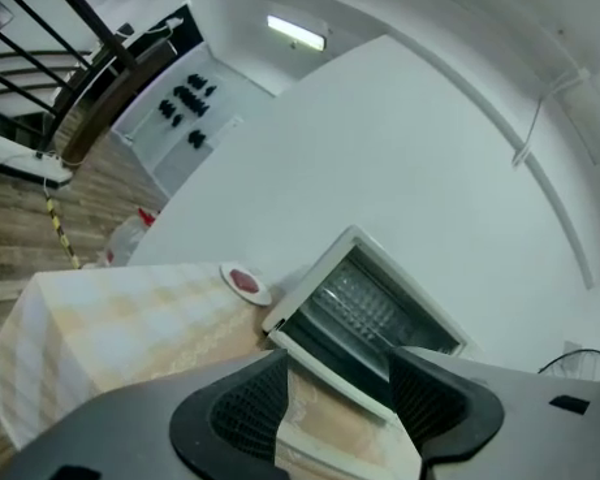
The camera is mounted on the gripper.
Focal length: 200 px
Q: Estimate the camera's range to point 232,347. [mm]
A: Depth: 257mm.
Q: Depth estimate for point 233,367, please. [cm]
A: About 7.2cm.
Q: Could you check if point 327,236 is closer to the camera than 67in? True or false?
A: true
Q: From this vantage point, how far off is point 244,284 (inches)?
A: I'd say 17.4in.
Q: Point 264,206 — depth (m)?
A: Depth: 0.713m.
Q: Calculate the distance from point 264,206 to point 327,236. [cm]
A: About 24.8cm.
